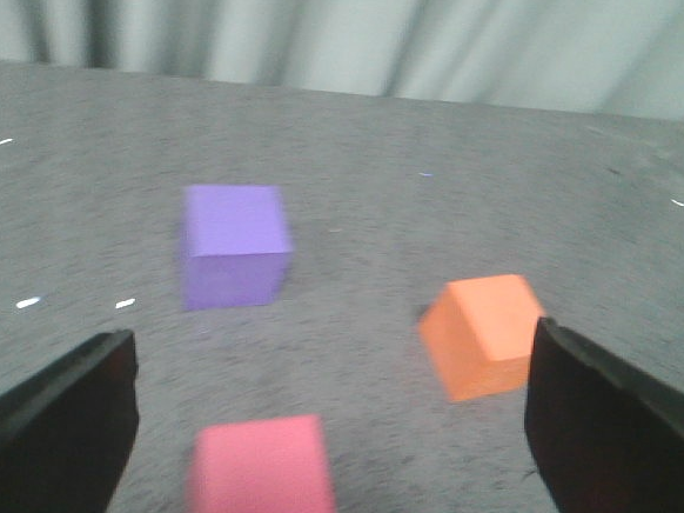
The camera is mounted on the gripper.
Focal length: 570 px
point (289, 424) or point (676, 165) nearer to camera
point (289, 424)
Depth reading at point (476, 31)? I need it in mm. Number only.
602
Point (676, 165) and point (435, 110): distance? I need it in mm. Number only.
313
